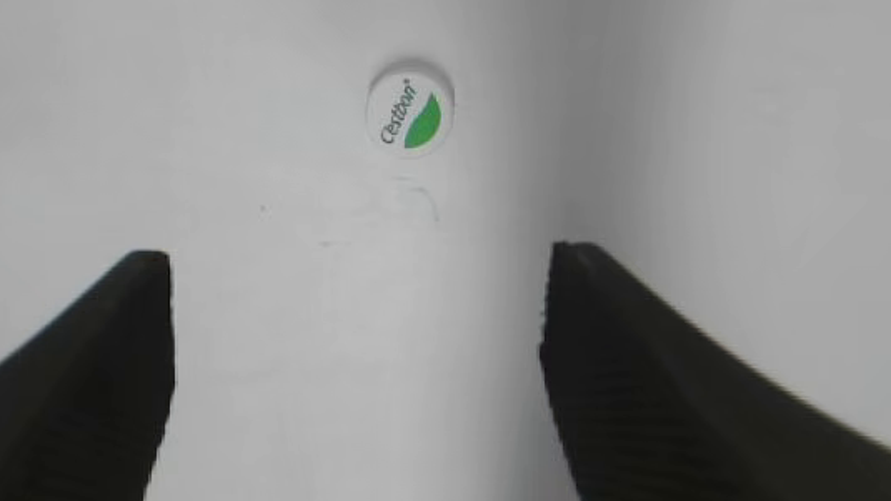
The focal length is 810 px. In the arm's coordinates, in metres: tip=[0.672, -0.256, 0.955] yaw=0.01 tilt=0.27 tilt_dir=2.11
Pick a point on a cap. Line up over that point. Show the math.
Cap: at (408, 112)
Where the gripper would land: (417, 119)
Error right in the image ≈ -0.003 m
Error up in the image ≈ 0.002 m
Image right, in the arm's axes = (cos(yaw), sin(yaw)) = (cos(0.01), sin(0.01)) = (1.000, 0.010)
Image up, in the arm's axes = (-sin(yaw), cos(yaw)) = (-0.010, 1.000)
Move = error right × image right + error up × image up = -0.003 × (1.000, 0.010) + 0.002 × (-0.010, 1.000) = (-0.003, 0.002) m
Target = tip + move = (0.672, -0.256) + (-0.003, 0.002) = (0.669, -0.254) m
Distance to move = √((-0.003)² + 0.002²) = 0.004 m
Lined up to begin with (within 0.02 m)? 0.004 < 0.02, so yes
